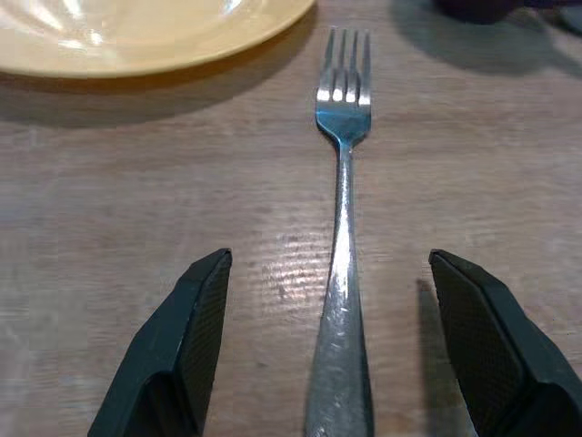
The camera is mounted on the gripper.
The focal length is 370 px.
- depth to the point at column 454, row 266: 0.095 m.
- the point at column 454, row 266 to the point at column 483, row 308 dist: 0.017 m.
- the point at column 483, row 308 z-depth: 0.080 m.
